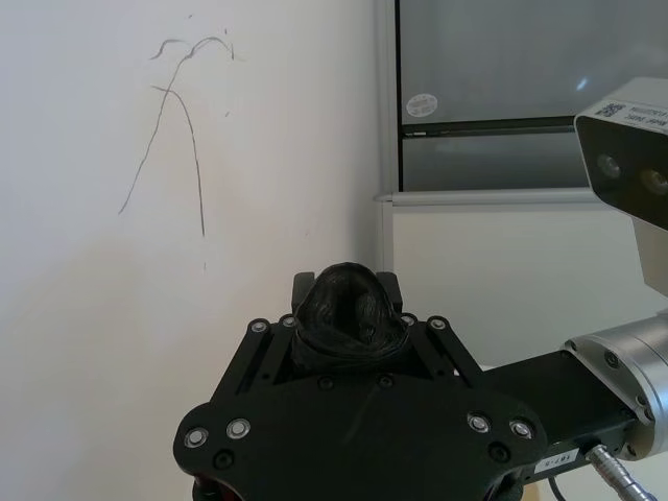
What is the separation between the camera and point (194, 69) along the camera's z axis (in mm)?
308

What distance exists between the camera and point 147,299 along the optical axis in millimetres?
285

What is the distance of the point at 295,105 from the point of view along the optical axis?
1.685ft

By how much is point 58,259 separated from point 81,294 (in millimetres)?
26

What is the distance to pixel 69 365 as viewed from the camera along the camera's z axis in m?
0.227

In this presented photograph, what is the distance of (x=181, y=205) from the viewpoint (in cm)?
30.9

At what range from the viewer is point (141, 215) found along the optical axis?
0.890 feet

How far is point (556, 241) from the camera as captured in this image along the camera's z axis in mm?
843

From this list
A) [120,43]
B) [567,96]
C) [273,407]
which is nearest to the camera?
[273,407]

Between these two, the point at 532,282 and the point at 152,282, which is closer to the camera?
the point at 152,282

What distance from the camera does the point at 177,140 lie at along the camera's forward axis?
29.9 cm

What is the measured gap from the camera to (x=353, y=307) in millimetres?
158

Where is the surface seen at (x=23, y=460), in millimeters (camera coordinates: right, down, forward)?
(-154, 104, 202)

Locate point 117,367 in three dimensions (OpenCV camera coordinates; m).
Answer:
(-0.139, 0.075, 0.262)

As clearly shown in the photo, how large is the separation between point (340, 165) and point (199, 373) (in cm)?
48.8

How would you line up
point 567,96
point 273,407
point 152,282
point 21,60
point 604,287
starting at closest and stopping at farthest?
point 273,407 → point 21,60 → point 152,282 → point 604,287 → point 567,96

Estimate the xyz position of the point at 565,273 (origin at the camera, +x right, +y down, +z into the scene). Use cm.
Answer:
(48.7, 4.6, 85.6)

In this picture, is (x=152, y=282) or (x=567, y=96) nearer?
(x=152, y=282)

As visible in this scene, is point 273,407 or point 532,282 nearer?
point 273,407

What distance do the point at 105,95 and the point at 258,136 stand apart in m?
0.196

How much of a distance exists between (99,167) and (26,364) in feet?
0.367

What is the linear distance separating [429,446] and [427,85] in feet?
4.343

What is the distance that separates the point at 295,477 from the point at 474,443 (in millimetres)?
47
